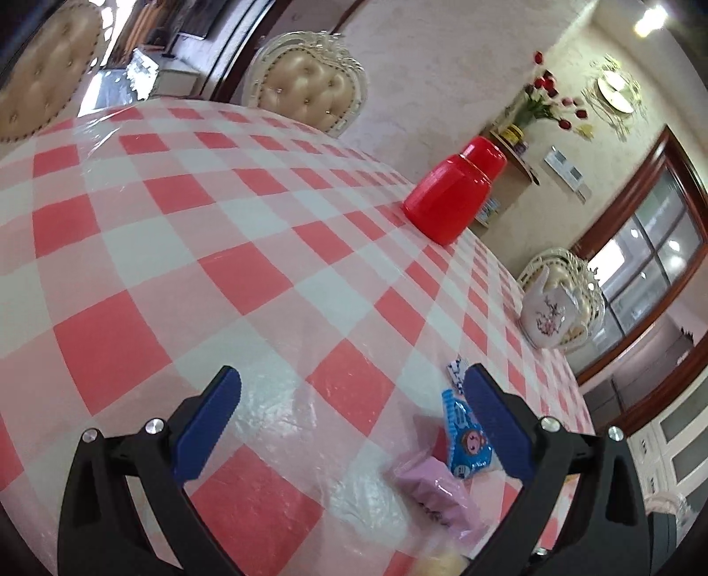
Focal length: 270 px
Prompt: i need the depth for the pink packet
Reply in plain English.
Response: The z-distance from the camera to the pink packet is 5.0 inches.

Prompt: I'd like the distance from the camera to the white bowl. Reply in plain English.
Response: I don't see any white bowl in this image.

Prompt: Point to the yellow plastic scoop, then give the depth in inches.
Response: I don't see the yellow plastic scoop anywhere in the frame.

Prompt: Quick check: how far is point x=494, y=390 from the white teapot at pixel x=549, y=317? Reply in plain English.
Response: The direct distance between point x=494, y=390 and the white teapot at pixel x=549, y=317 works out to 21.2 inches.

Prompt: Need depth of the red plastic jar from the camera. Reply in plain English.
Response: Looking through the camera, the red plastic jar is about 18.3 inches away.

